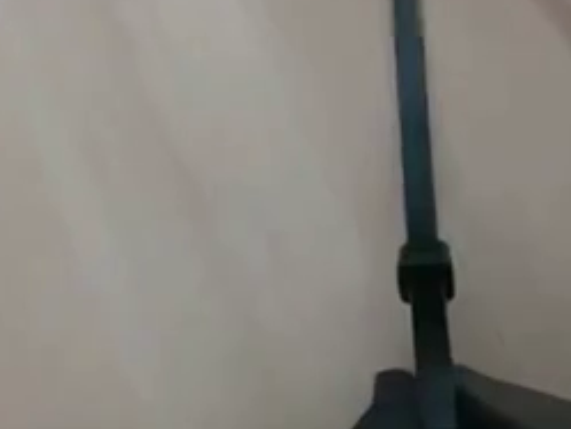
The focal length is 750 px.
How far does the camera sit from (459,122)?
0.351 feet

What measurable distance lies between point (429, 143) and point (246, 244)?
0.101ft

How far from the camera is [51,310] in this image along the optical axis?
116mm

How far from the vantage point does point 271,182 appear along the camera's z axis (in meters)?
0.112

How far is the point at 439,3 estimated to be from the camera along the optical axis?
0.111m

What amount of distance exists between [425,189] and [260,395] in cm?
3.8

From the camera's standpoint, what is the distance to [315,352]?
10.6 cm

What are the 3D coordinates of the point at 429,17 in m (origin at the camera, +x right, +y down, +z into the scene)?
(0.022, -0.029, 0.111)

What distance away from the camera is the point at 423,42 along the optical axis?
0.111 m

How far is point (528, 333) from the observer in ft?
0.323

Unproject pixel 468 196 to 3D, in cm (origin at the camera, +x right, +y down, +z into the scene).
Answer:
(2.6, -0.3, 10.5)

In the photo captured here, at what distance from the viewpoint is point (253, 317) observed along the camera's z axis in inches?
4.28

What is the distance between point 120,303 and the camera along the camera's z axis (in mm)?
114

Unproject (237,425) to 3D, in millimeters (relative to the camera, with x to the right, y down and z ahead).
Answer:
(-7, 30, 106)
